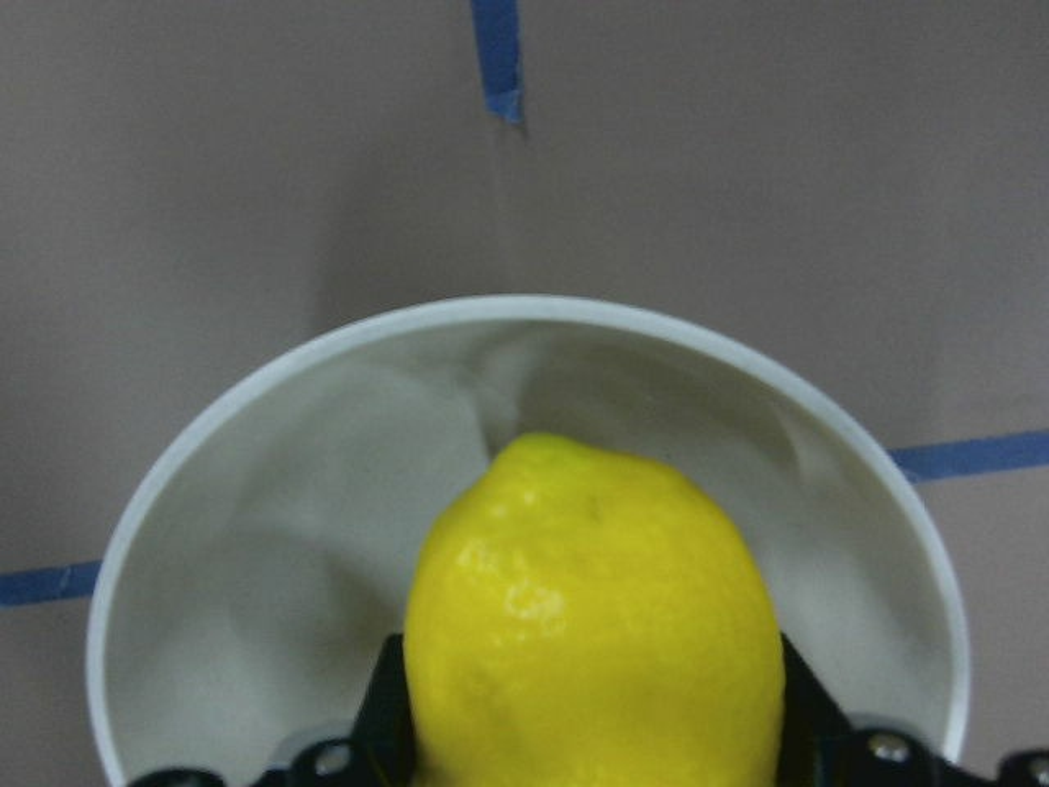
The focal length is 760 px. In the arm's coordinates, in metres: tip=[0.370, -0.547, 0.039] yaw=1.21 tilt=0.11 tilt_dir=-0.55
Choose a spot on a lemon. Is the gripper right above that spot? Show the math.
Lemon: at (595, 622)
Spot straight below the gripper: (575, 572)
Offset right in the picture ≈ 0.000 m
Offset up in the picture ≈ 0.028 m (measured parallel to the ground, though from here the point appears below the landing spot)
Picture right, in the arm's axes = (cos(yaw), sin(yaw)) = (cos(1.21), sin(1.21)) = (0.353, 0.936)
Picture up, in the arm's axes = (-sin(yaw), cos(yaw)) = (-0.936, 0.353)
Move = offset right × picture right + offset up × picture up = 0.000 × (0.353, 0.936) + 0.028 × (-0.936, 0.353) = (-0.026, 0.010) m
New position = tip + move = (0.370, -0.547) + (-0.026, 0.010) = (0.344, -0.537) m
Distance to move = √((-0.026)² + 0.010²) = 0.028 m
Lined up (within 0.02 m)? 0.028 ≥ 0.02, so no
